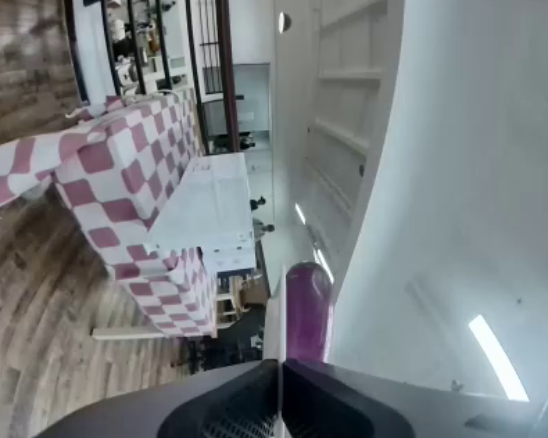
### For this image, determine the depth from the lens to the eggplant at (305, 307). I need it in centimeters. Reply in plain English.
In this image, the depth of the eggplant at (305, 307) is roughly 13.8cm.

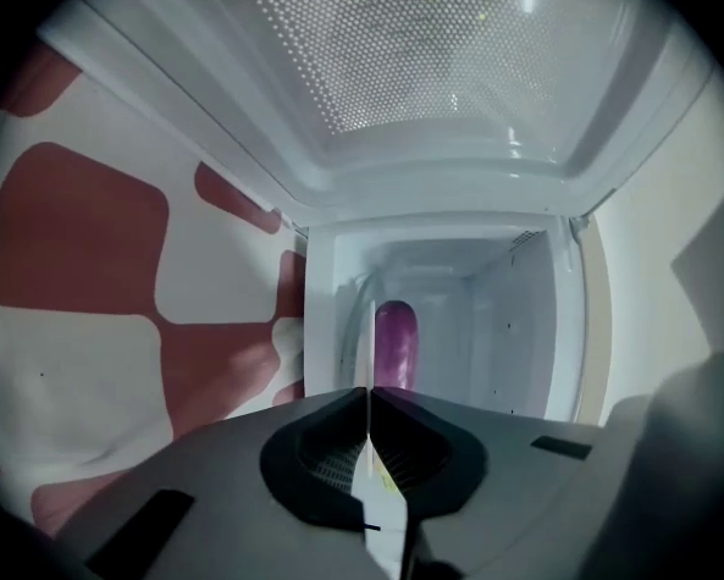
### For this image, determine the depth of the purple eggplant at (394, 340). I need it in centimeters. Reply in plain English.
In this image, the depth of the purple eggplant at (394, 340) is roughly 14.5cm.

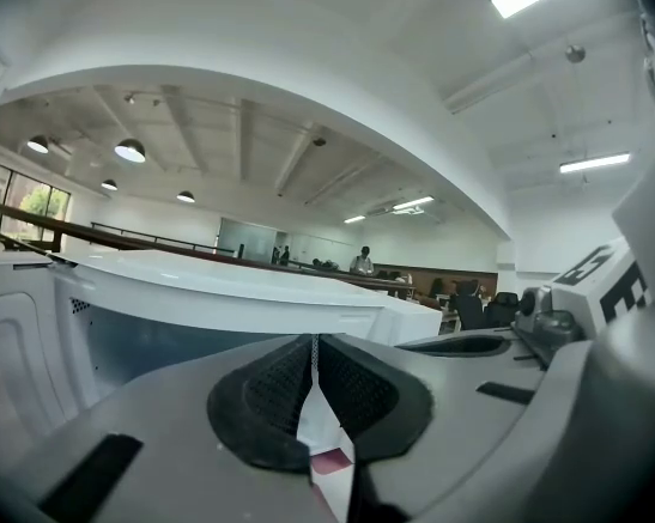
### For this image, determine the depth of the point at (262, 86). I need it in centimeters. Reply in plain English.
In this image, the depth of the point at (262, 86) is roughly 87.9cm.

